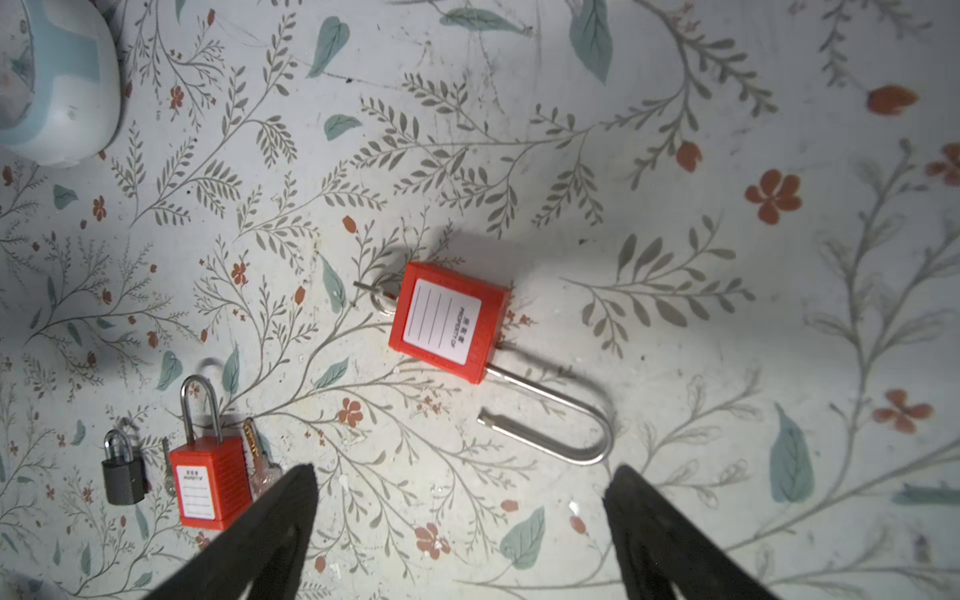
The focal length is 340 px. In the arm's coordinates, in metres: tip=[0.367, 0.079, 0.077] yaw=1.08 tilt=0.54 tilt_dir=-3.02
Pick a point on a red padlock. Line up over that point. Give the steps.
Red padlock: pixel (449, 321)
Going straight down, the gripper lands at: (506, 402)
Error right in the image ~ -0.020 m
Error up in the image ~ 0.038 m
Image right, in the arm's axes = (cos(yaw), sin(yaw)) = (cos(1.08), sin(1.08)) = (0.471, 0.882)
Image up, in the arm's axes = (-sin(yaw), cos(yaw)) = (-0.882, 0.471)
Move = error right * image right + error up * image up = -0.020 * (0.471, 0.882) + 0.038 * (-0.882, 0.471) = (-0.043, 0.000) m
Goal = tip + move = (0.367, 0.079) + (-0.043, 0.000) = (0.324, 0.079) m
Length of the move = sqrt((-0.043)**2 + 0.000**2) = 0.043 m
Lined up already (within 0.02 m)? 0.043 >= 0.02, so no
